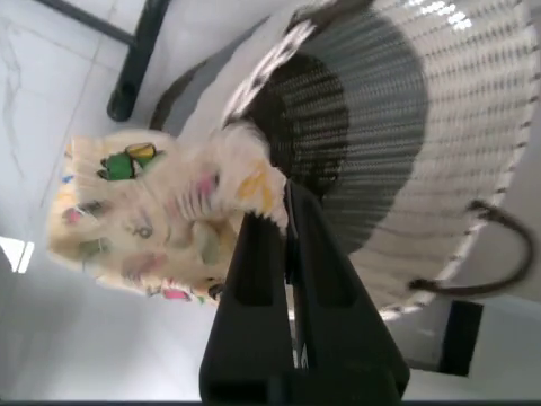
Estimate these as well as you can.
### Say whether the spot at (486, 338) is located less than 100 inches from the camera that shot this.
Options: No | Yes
Yes

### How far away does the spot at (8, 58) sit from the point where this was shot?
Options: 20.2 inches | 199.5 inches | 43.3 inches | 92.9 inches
20.2 inches

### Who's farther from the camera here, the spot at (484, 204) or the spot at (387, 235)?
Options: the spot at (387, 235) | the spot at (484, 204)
the spot at (387, 235)

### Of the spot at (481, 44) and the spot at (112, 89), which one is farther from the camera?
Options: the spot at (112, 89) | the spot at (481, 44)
the spot at (112, 89)

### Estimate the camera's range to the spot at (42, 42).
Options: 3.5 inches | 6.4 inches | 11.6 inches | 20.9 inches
20.9 inches

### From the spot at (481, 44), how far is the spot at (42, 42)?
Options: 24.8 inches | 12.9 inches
24.8 inches

